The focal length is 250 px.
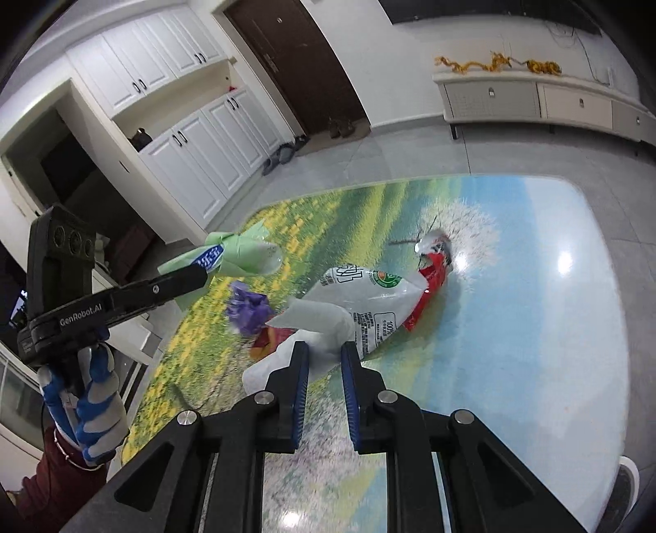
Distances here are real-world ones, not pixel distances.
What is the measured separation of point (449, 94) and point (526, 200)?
1.360 m

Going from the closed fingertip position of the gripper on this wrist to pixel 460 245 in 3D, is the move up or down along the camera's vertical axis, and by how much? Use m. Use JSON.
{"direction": "up", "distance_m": 0.076}

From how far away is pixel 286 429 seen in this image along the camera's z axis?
0.224ft

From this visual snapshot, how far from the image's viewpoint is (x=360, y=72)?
1302 millimetres

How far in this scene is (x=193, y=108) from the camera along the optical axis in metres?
1.727

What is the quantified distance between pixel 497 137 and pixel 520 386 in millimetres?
1626

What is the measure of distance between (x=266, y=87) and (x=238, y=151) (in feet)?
2.754

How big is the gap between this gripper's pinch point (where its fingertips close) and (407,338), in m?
0.096

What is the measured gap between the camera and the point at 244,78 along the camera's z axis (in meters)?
1.862

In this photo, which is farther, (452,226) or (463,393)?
(452,226)

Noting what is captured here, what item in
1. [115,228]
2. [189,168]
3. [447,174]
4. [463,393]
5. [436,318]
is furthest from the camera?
[115,228]

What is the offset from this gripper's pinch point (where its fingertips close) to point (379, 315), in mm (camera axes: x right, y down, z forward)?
(34, -18, 28)

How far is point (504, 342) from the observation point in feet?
0.499

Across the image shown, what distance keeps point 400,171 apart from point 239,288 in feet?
4.163

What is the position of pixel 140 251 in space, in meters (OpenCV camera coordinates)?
(-2.474, -0.460, 2.709)

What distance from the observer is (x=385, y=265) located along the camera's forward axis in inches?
10.11

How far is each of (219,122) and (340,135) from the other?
112.5cm

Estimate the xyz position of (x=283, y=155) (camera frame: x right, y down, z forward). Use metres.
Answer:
(-0.403, -1.302, 2.259)

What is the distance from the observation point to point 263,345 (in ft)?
0.780

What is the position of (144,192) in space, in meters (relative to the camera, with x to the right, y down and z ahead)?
(-1.418, -0.739, 1.517)

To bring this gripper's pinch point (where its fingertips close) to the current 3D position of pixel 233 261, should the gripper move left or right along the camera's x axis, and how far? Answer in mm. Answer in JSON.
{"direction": "left", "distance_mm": 67}

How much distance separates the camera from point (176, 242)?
221.9 centimetres

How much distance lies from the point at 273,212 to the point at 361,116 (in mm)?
2319

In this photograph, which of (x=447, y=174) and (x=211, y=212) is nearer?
(x=447, y=174)

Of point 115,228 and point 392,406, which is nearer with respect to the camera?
point 392,406

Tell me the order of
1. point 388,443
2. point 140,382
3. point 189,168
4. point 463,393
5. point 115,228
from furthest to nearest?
1. point 115,228
2. point 189,168
3. point 140,382
4. point 463,393
5. point 388,443

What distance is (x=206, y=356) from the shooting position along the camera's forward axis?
30.2 cm
